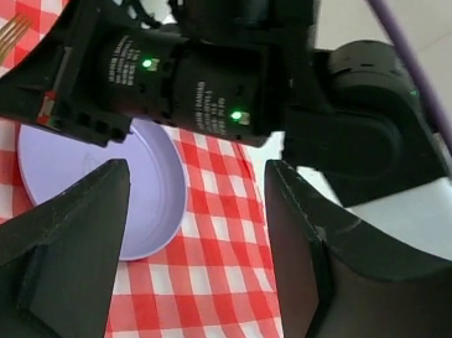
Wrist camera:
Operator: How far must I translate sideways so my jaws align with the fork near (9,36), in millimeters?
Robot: 213 millimeters left, roughly.
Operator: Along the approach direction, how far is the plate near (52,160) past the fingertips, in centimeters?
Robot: Something like 17.6 centimeters.
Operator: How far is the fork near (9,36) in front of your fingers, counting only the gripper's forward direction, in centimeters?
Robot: That'd be 29.5 centimeters.
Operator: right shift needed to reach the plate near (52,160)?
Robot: no
